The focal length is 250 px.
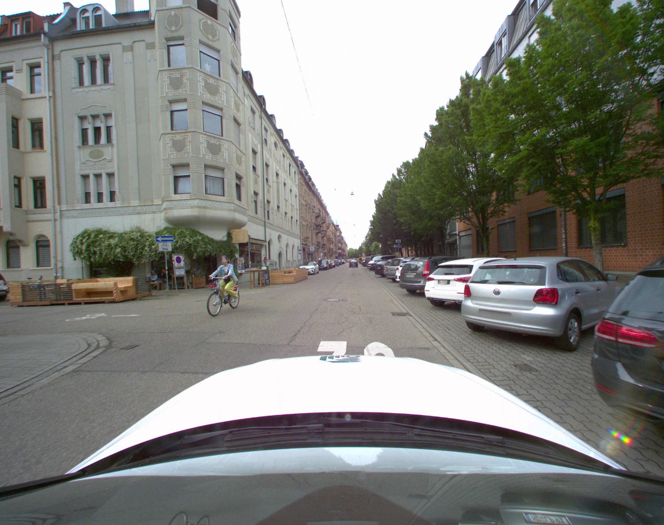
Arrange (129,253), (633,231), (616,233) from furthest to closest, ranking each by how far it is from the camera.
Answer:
(129,253), (616,233), (633,231)

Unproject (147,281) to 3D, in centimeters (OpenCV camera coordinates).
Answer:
(-979, 105, 1284)

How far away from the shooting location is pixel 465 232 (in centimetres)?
2649

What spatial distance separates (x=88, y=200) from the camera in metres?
16.0

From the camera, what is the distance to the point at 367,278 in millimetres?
20116

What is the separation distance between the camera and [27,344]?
4912mm

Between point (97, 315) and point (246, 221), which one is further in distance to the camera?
point (246, 221)

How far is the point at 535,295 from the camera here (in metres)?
3.91

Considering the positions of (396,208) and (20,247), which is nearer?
(20,247)

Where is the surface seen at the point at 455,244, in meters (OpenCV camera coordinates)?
(14.37, -1.91, 30.12)

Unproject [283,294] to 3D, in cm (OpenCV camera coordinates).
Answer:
(-237, 149, 1115)

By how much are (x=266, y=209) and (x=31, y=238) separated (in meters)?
15.4

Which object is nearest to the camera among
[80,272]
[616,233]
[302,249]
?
[616,233]

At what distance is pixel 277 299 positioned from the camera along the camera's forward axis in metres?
9.73

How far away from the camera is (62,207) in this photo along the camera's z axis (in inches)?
615

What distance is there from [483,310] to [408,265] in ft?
20.0

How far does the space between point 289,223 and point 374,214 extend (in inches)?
597

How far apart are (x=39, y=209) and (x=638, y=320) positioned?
25.9m

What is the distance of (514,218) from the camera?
18.3 metres

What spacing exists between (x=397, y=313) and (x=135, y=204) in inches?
664

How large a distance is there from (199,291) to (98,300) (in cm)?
401

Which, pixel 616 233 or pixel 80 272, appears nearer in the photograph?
pixel 616 233

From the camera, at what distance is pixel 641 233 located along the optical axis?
33.6 feet
